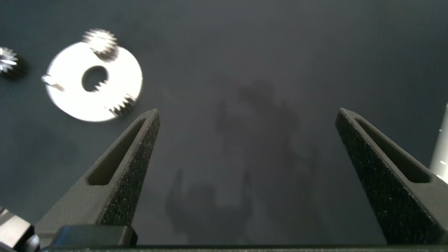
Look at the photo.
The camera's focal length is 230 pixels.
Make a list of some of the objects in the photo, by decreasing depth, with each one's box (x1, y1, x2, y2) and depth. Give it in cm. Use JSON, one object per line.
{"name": "shiny metal part", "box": [42, 42, 142, 122], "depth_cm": 36.0}
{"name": "small metal gear", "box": [93, 80, 135, 115], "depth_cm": 35.0}
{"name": "small metal gear", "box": [83, 29, 117, 61], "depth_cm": 34.4}

